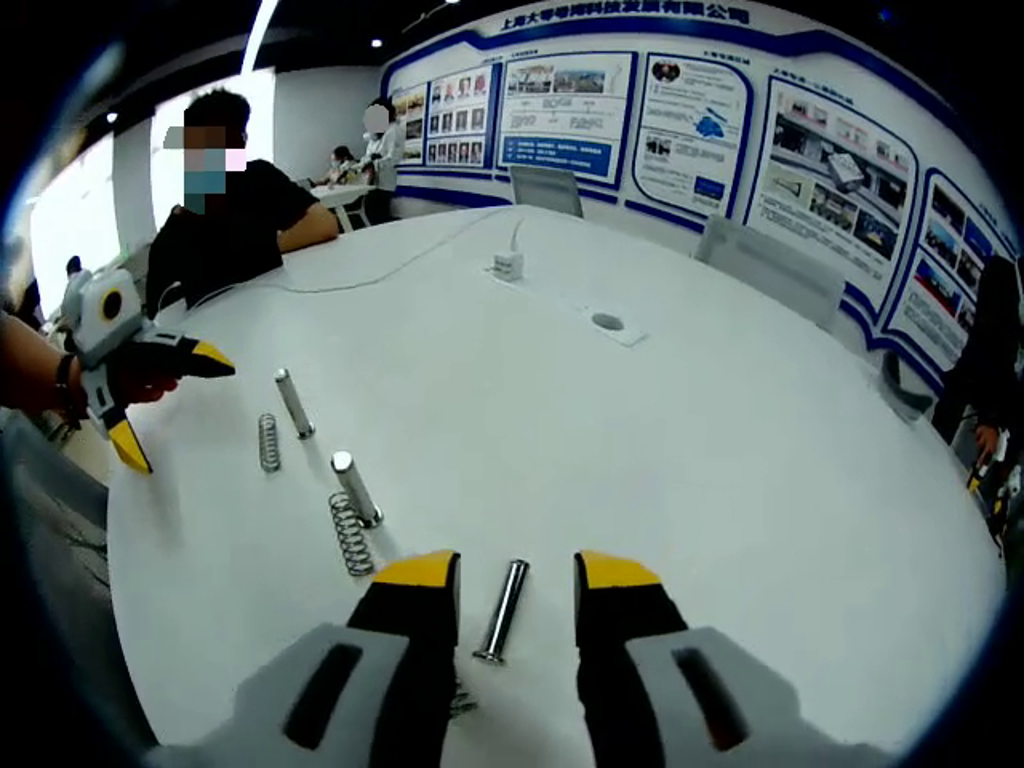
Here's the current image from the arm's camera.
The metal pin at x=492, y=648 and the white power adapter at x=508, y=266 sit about 0.433 m from each other.
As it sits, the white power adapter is 0.039 m tall.
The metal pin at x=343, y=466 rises 0.057 m from the table.
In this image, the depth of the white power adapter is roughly 0.441 m.
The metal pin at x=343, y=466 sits 0.142 m from the camera.
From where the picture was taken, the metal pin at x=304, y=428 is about 0.216 m away.
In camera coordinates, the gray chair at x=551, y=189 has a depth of 1.411 m.
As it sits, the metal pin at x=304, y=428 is 0.056 m tall.
